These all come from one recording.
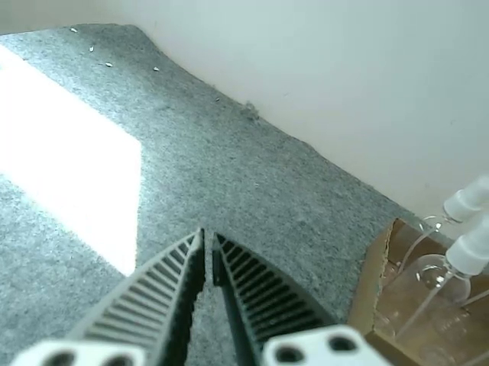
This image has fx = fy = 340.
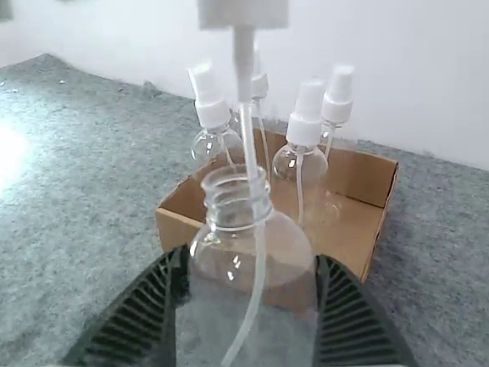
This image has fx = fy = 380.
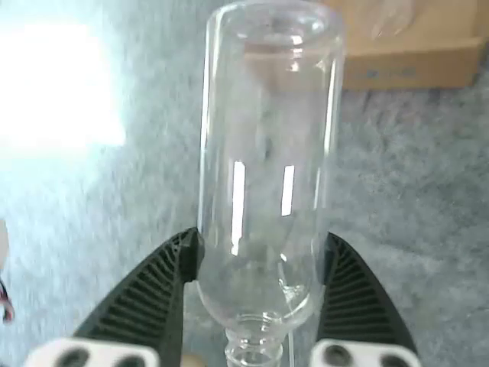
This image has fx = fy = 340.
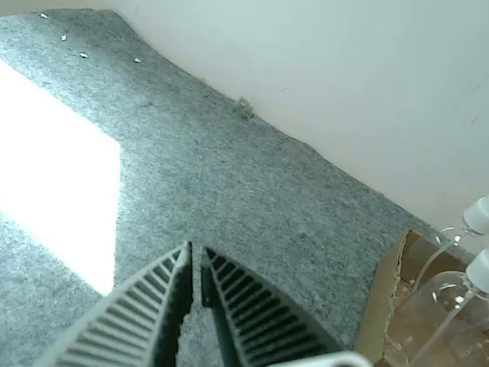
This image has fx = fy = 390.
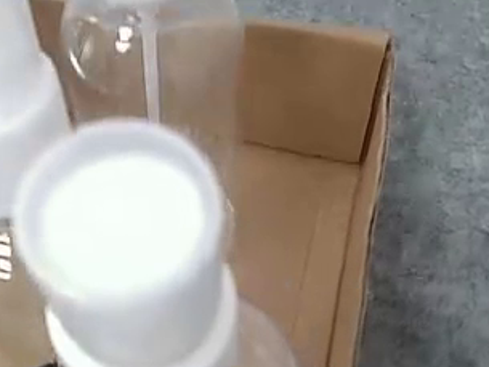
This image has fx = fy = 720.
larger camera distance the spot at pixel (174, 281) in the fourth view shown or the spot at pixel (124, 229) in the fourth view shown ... the spot at pixel (124, 229) in the fourth view shown
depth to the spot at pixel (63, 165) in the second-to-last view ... 13.0 in
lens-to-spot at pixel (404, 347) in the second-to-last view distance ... 12.3 in
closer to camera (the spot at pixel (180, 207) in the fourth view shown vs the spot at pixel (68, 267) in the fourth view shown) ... the spot at pixel (68, 267) in the fourth view shown
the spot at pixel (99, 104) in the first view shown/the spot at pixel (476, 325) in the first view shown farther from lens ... the spot at pixel (99, 104) in the first view shown
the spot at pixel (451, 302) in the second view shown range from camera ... 11.6 in
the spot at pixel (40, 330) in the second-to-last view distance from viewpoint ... 9.0 in
